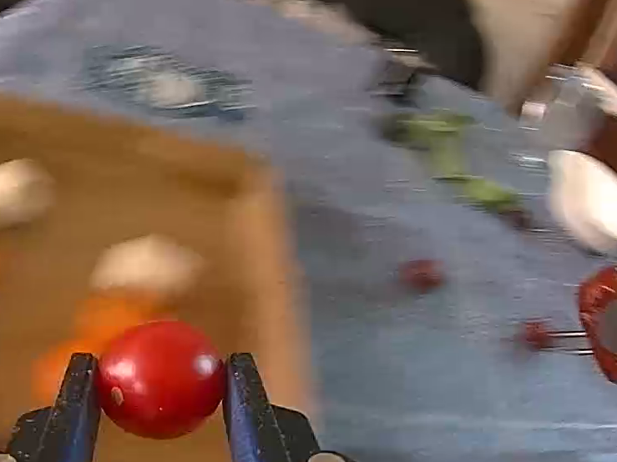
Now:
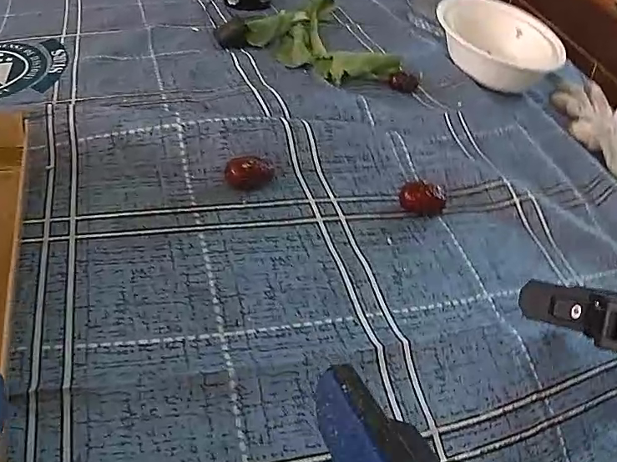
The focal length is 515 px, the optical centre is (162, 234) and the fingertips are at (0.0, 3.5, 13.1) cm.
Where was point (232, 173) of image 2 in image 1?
[405, 270]
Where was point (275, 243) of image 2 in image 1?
[435, 343]
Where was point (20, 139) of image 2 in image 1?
[240, 180]
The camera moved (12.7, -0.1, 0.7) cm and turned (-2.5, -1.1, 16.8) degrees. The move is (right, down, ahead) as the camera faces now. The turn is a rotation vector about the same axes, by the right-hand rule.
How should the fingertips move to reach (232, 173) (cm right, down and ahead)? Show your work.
Match in image 1: (405, 270)
Lens distortion: too large to triangulate
Estimated depth ~ 30.0 cm
Right of the camera = (x - centre x) * depth / focal length = (232 - 162) * 30.0 / 515 = 4.1 cm
Down from the camera = (y - centre y) * depth / focal length = (173 - 234) * 30.0 / 515 = -3.6 cm
From the fingertips = (right, down, depth) - fingertips = (4.1, -3.6, 30.0) - (0.0, 3.5, 13.1) = (4.1, -7.1, 16.9) cm
Is that point where the fingertips would close? no
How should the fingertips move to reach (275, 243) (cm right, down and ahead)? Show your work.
Match in image 1: (435, 343)
Lens distortion: too large to triangulate
Estimated depth ~ 27.4 cm
Right of the camera = (x - centre x) * depth / focal length = (275 - 162) * 27.4 / 515 = 6.0 cm
Down from the camera = (y - centre y) * depth / focal length = (243 - 234) * 27.4 / 515 = 0.5 cm
From the fingertips = (right, down, depth) - fingertips = (6.0, 0.5, 27.4) - (0.0, 3.5, 13.1) = (6.0, -3.0, 14.3) cm
Is that point where the fingertips would close? no
